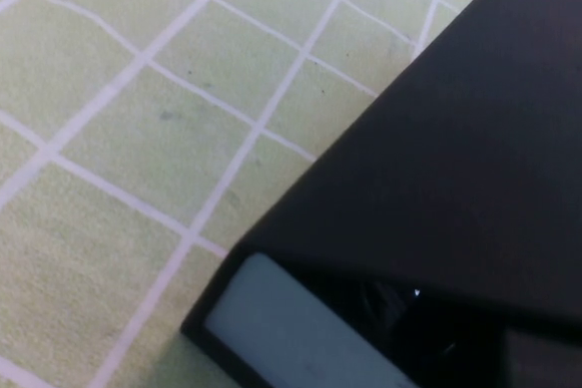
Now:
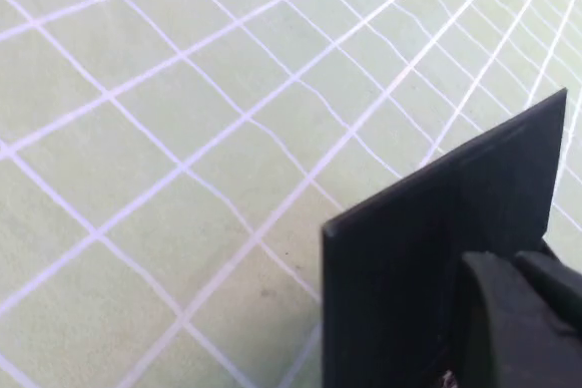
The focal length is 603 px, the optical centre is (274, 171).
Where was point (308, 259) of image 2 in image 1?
[219, 77]
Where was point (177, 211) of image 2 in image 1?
[23, 32]
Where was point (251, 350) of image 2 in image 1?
[156, 178]
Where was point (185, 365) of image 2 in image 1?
[60, 202]
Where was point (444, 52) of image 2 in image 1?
out of view
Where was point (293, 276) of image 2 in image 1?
[202, 96]
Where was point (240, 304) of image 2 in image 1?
[132, 129]
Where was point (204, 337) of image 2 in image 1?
[84, 168]
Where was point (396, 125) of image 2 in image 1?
out of view
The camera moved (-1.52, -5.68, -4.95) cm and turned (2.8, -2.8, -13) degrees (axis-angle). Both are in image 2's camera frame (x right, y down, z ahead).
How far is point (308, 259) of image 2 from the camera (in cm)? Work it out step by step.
Match in image 1: (219, 77)
Lens distortion: small
With the camera's turn undone = (219, 77) rotated by (-2.8, 2.8, 13) degrees = (268, 100)
Shift in y = 100 − 259 = -159 px
Pixels from centre = 100 − 171 = -71 px
Depth = (focal length × move down − pixels from centre × move ahead) ÷ shift = (603 × (-5.68) − (-71) × (-4.95)) ÷ (-159) = (-3425.04 − 351.45) ÷ (-159) = -3776.49 ÷ (-159) = 23.8 cm
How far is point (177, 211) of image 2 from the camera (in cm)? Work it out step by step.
Match in image 1: (23, 32)
Lens distortion: small
With the camera's turn undone = (23, 32) rotated by (-2.8, 2.8, 13) degrees = (92, 17)
Shift in y = 17 − 211 = -194 px
Pixels from centre = 17 − 171 = -154 px
Depth = (focal length × move down − pixels from centre × move ahead) ÷ shift = (603 × (-5.68) − (-154) × (-4.95)) ÷ (-194) = (-3425.04 − 762.3) ÷ (-194) = -4187.34 ÷ (-194) = 21.6 cm
